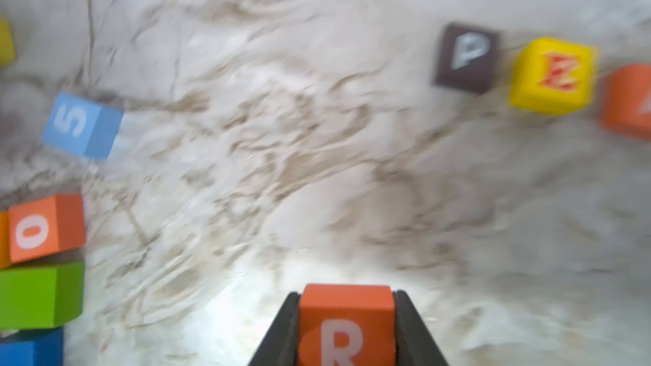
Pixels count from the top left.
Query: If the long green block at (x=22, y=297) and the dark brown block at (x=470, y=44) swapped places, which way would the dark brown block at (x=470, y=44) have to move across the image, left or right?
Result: left
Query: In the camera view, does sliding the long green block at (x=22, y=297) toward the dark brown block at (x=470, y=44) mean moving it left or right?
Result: right
